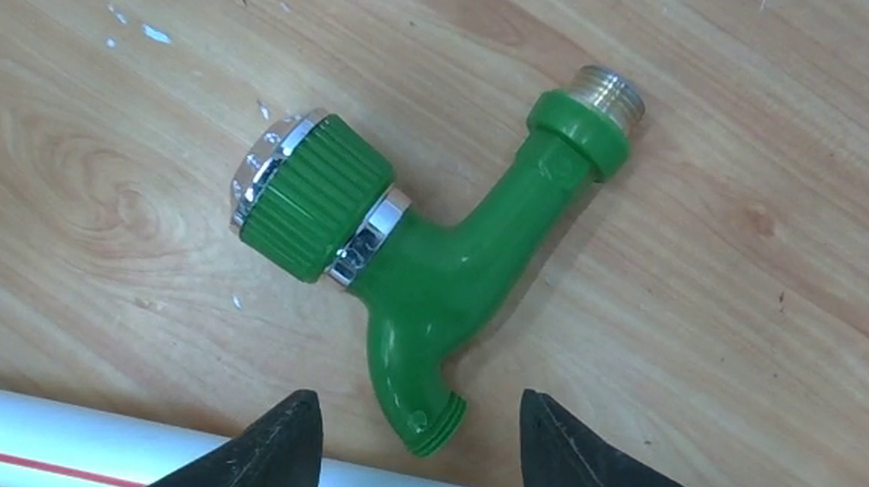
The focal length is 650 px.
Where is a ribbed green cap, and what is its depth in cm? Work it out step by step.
Pixel: (332, 180)
Endpoints: (271, 259), (362, 140)
Apparent size = sqrt((362 - 271)^2 + (259 - 140)^2) = 150 px
Actual size: about 3.5 cm
Depth = focal length * actual size / apparent size = 650 * 3.5 / 150 = 15.2 cm
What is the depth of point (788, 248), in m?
0.176
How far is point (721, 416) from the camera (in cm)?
18.0
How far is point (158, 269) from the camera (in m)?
0.186
